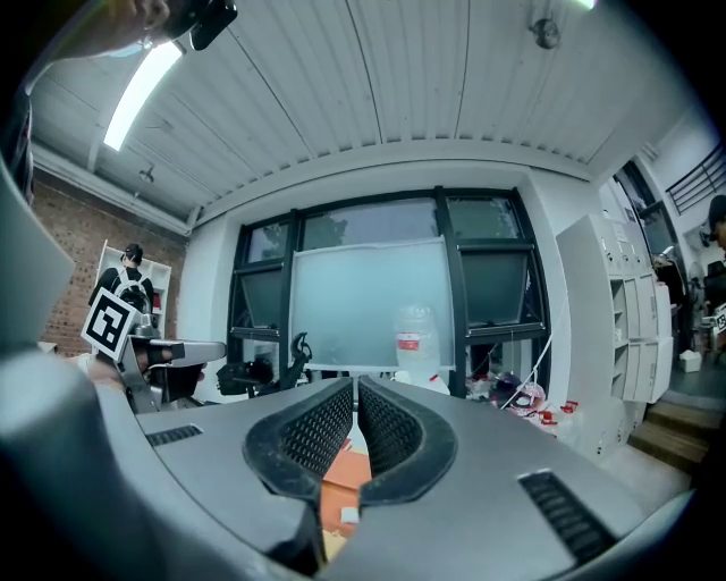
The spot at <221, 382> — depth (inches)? 55.1 in.
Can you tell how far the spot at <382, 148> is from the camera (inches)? 53.5 in or so.
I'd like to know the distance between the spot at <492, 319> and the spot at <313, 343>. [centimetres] Looks like 173.8 cm.
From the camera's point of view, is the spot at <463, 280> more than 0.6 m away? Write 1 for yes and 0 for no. 1
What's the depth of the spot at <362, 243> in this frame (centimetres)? It's 169.4 cm away.
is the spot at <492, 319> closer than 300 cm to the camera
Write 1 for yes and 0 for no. 1
